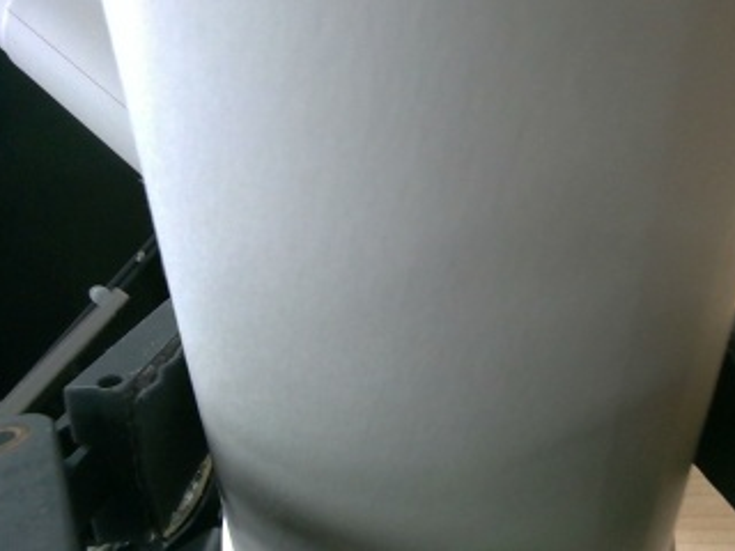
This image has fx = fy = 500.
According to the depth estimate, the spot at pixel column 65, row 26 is 20.9 cm from the camera.
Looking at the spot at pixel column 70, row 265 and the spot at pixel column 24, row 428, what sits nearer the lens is the spot at pixel column 24, row 428.
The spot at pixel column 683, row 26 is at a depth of 4.0 cm.
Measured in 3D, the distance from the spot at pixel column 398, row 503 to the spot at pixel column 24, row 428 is 4.7 cm.
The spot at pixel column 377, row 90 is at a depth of 4.4 cm.
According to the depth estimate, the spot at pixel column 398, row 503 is 6.1 cm from the camera.
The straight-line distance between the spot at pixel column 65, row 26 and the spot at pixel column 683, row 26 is 24.0 cm.
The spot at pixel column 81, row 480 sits 6.3 cm from the camera.
